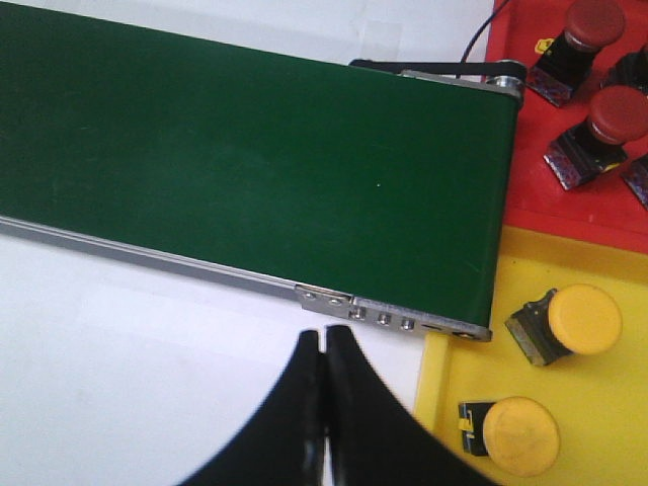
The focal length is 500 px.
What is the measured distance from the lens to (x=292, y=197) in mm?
303

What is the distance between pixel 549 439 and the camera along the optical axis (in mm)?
252

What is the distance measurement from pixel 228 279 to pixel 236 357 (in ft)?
0.179

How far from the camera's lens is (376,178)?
12.02 inches

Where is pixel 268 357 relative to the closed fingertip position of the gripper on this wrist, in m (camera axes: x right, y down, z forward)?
(-0.039, 0.055, 0.227)

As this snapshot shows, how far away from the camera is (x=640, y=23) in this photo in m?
0.412

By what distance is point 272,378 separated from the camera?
0.339 meters

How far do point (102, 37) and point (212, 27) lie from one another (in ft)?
0.364

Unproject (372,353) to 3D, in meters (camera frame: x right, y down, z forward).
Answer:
(0.035, 0.084, 0.343)

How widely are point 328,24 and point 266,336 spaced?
0.867 ft

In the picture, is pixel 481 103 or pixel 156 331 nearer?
pixel 481 103

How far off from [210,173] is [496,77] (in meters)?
0.194

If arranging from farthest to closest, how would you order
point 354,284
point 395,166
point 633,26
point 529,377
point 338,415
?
point 633,26, point 529,377, point 395,166, point 354,284, point 338,415

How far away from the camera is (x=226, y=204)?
0.995 feet

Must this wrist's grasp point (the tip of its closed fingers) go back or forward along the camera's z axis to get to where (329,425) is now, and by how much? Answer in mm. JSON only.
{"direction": "back", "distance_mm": 23}

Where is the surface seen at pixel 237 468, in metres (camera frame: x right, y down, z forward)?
(-0.011, 0.030, 0.064)

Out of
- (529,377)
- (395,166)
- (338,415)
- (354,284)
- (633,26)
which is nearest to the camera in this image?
(338,415)

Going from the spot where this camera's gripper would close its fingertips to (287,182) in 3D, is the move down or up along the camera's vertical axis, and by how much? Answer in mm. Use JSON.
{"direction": "up", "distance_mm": 62}

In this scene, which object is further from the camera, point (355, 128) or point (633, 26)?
point (633, 26)

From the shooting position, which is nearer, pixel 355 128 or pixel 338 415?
pixel 338 415

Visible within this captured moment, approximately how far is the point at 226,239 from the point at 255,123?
0.260 ft

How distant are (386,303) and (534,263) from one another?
13.6 centimetres

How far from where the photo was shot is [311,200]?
0.992ft

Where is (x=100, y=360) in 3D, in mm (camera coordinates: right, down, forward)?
(-151, 89, 346)

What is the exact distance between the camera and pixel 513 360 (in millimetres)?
337

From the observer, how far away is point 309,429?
0.244 feet

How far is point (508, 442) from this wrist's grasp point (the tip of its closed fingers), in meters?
0.180
